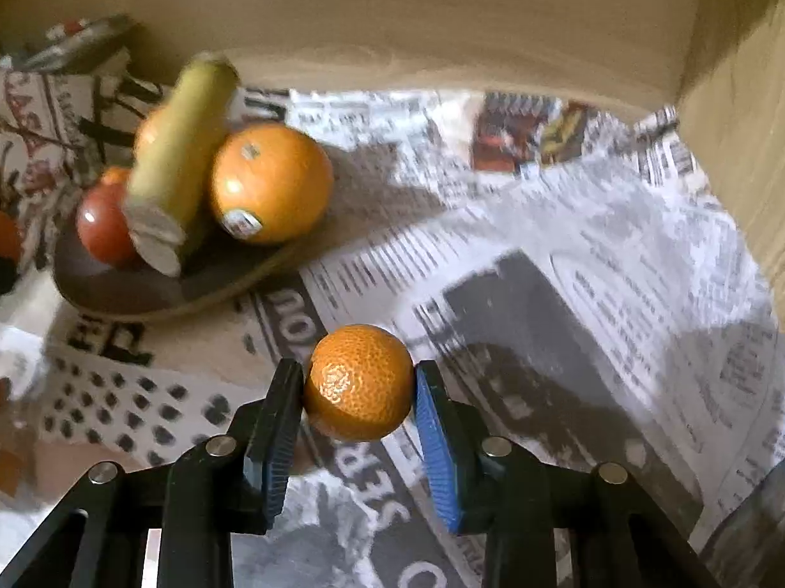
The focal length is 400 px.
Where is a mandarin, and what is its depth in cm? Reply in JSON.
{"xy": [359, 382], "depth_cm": 10.6}
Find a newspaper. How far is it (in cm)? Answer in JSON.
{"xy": [557, 301], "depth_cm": 18.0}
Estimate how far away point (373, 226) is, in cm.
22.6
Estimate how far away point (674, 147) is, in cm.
22.5
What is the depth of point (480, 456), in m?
0.07
